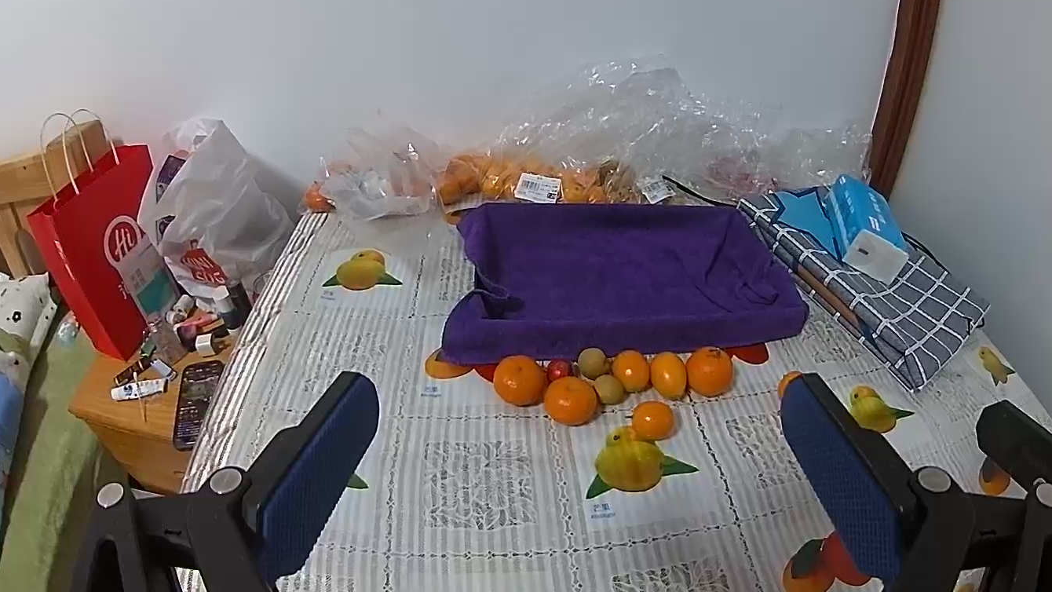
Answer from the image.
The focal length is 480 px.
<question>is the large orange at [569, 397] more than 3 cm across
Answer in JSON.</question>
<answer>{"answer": true}</answer>
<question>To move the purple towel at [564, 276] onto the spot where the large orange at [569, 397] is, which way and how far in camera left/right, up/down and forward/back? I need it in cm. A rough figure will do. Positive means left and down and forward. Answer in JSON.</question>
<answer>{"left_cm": -1, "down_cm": 8, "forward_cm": -16}</answer>
